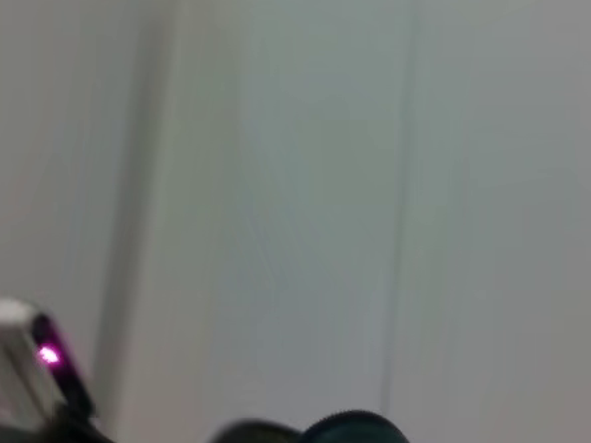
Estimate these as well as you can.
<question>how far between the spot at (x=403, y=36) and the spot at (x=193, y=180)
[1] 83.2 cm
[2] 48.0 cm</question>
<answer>2</answer>
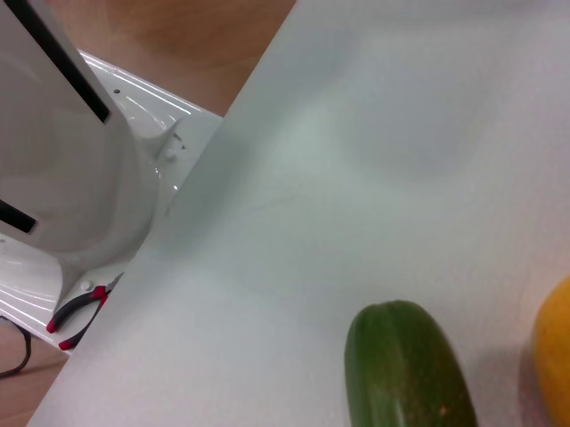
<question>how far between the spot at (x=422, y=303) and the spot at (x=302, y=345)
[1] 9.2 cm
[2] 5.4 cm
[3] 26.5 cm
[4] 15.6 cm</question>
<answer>2</answer>
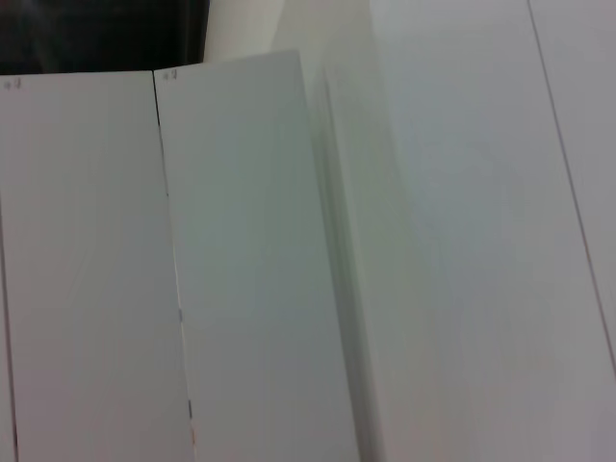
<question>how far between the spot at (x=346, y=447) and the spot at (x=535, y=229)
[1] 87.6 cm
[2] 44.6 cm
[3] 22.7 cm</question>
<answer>1</answer>
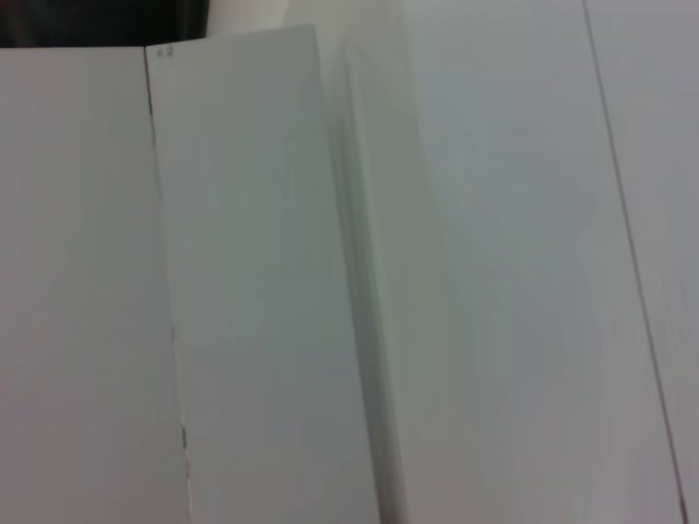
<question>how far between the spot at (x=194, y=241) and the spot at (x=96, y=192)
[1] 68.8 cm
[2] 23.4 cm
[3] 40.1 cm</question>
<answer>2</answer>
